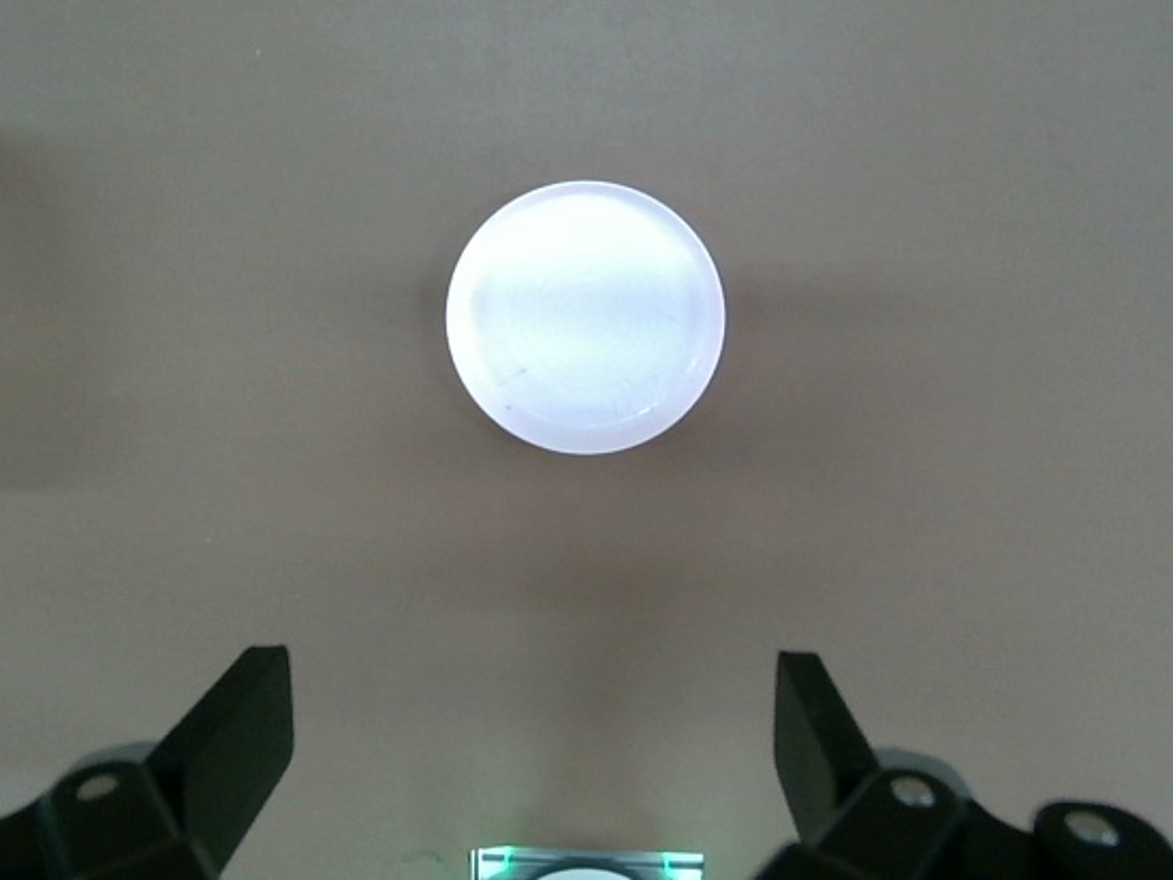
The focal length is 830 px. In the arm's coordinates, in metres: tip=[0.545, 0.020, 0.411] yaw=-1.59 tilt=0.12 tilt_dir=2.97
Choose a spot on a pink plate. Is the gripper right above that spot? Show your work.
Pink plate: pixel (584, 319)
Spot straight below the gripper: (584, 318)
Error right in the image ≈ 0.000 m
Error up in the image ≈ -0.001 m
Image right, in the arm's axes = (cos(yaw), sin(yaw)) = (cos(-1.59), sin(-1.59)) = (-0.019, -1.000)
Image up, in the arm's axes = (-sin(yaw), cos(yaw)) = (1.000, -0.019)
Move = error right × image right + error up × image up = 0.000 × (-0.019, -1.000) + (-0.001) × (1.000, -0.019) = (-0.001, 0.000) m
Target = tip + move = (0.545, 0.020) + (-0.001, 0.000) = (0.544, 0.020) m
Distance to move = √((-0.001)² + 0.000²) = 0.001 m
Lined up (within 0.02 m)? 0.001 < 0.02, so yes
